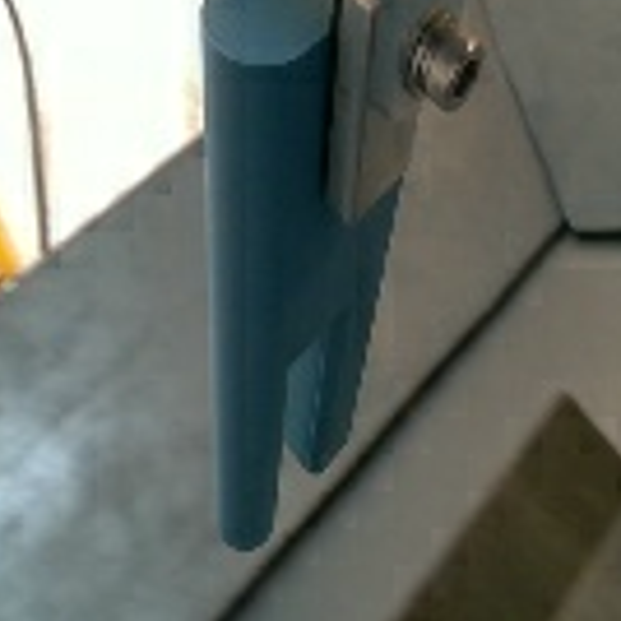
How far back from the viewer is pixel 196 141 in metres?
0.498

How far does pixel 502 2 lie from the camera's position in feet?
1.878

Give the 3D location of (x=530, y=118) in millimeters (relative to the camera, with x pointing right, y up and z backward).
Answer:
(158, 104, -527)

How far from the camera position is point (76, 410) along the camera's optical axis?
1.308 feet

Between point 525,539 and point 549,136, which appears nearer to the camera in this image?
point 525,539

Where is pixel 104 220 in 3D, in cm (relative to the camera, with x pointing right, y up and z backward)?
(-13.3, 4.4, -45.8)

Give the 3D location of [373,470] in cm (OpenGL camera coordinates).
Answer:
(3.4, -6.6, -40.7)

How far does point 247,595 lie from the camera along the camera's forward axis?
1.216 ft

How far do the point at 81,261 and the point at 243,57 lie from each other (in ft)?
1.149

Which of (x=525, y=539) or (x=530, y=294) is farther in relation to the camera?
(x=530, y=294)

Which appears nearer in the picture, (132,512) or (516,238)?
(132,512)

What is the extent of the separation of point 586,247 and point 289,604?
10.14 inches

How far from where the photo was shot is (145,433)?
0.397 m

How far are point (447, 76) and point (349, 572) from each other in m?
0.273

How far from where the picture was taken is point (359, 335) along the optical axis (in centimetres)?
20.0

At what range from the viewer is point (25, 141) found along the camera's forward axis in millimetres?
518

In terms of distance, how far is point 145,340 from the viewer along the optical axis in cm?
42.1

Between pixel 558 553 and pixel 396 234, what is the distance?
22.6cm

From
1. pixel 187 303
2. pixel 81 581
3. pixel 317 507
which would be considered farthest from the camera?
pixel 187 303

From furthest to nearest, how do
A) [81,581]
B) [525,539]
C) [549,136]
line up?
1. [549,136]
2. [81,581]
3. [525,539]

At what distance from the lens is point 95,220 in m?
0.458

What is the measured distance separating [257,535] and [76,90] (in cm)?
38.7

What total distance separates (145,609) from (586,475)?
209mm
